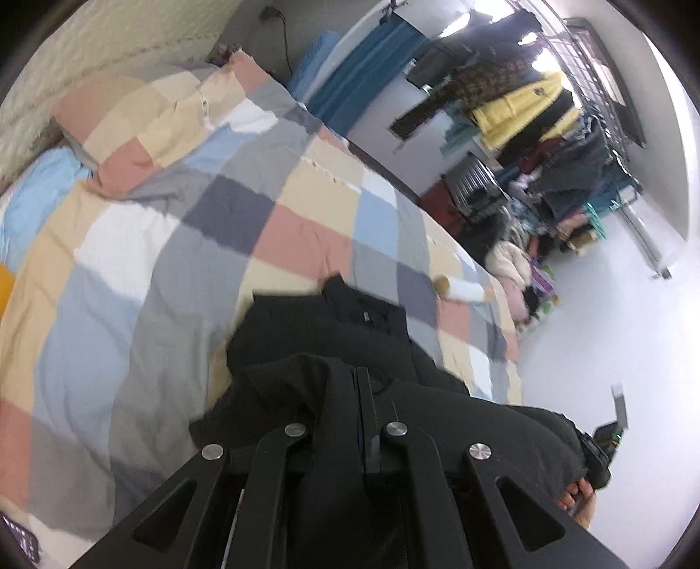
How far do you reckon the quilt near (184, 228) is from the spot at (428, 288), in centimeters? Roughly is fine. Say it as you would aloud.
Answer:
Seventy-two centimetres.
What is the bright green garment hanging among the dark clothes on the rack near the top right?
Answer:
The bright garment hanging there among the dark clothes is yellow, not green.
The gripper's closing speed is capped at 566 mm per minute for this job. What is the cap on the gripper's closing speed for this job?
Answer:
The gripper's closing speed is capped at 566 mm per minute.
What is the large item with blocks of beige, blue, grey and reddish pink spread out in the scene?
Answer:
A patchwork-patterned bed cover
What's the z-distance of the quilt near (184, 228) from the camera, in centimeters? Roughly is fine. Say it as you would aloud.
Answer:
Forty-three centimetres.
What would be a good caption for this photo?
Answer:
A gripper holds dark clothing over a bed with a patchwork cover, with clothes hanging on a rack beyond.
